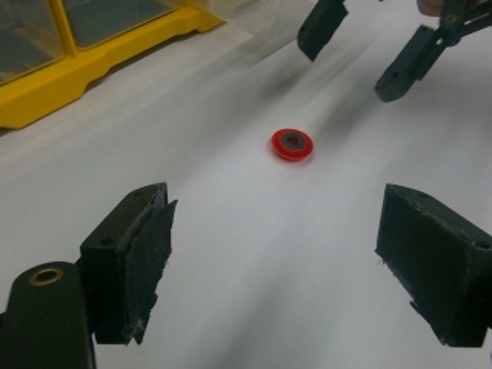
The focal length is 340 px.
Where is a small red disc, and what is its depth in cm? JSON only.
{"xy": [292, 143], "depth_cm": 23.3}
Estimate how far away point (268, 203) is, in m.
0.207
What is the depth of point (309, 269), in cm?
18.2
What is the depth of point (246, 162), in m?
0.227
